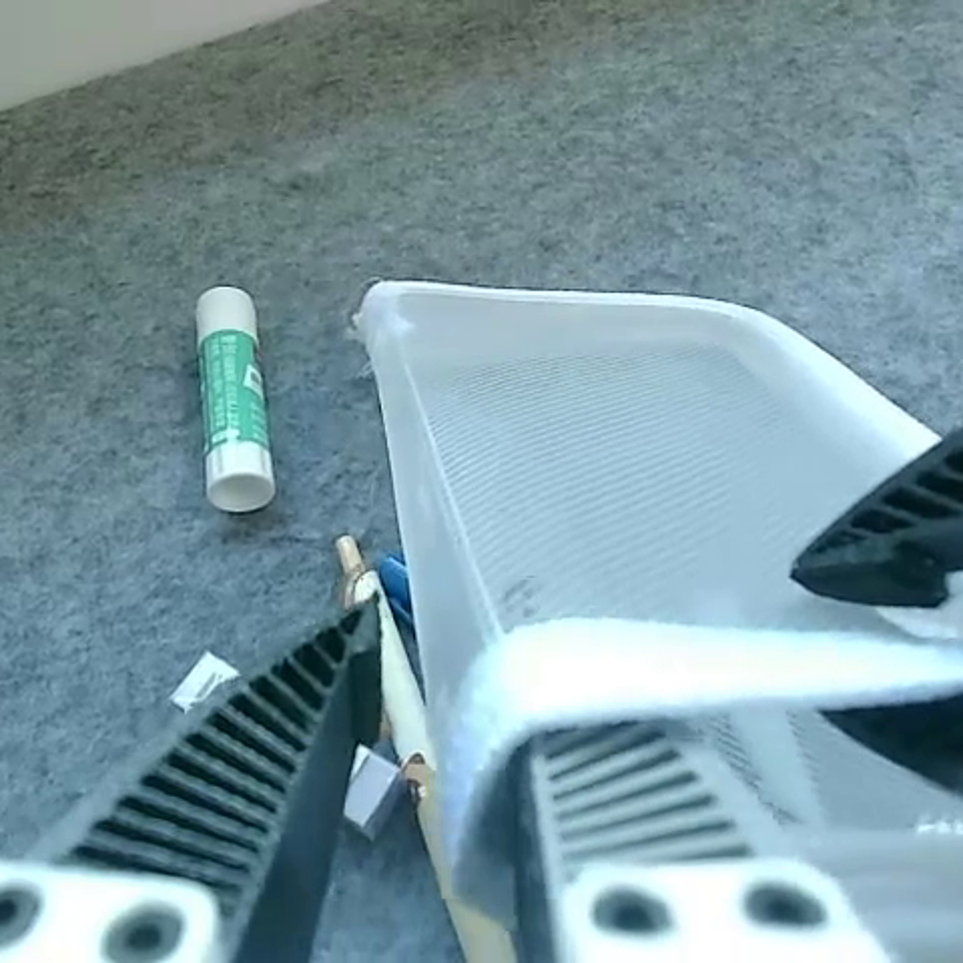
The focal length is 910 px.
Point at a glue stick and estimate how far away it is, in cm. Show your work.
Position in the image: (237, 472)
Endpoints: (203, 402), (263, 397)
Size in the image = √((263 − 203)² + (402 − 397)²) = 60 px
True size ≈ 1.8 cm
Distance from the camera = focal length × true size ÷ size in the image = 910 × 1.8 ÷ 60 = 27.3 cm
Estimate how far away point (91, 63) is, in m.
0.429
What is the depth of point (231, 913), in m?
0.080
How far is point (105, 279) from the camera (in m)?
0.344
